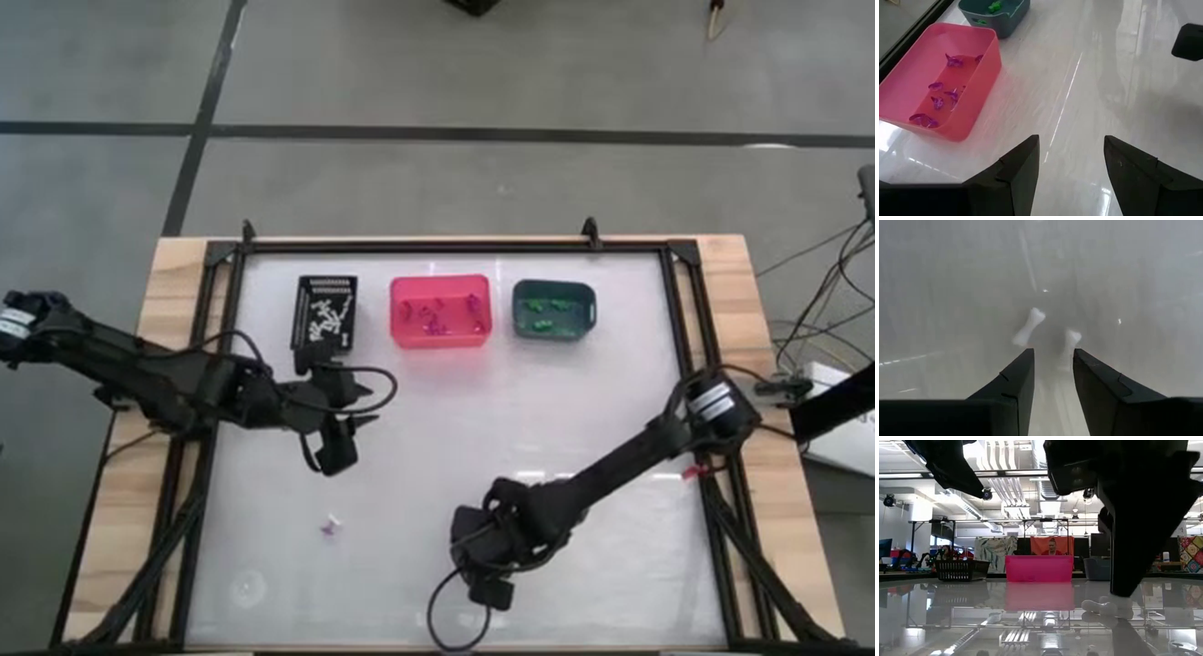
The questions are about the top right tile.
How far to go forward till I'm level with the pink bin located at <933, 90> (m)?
That'd be 0.230 m.
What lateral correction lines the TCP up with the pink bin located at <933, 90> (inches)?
From here, 8.8 in to the left.
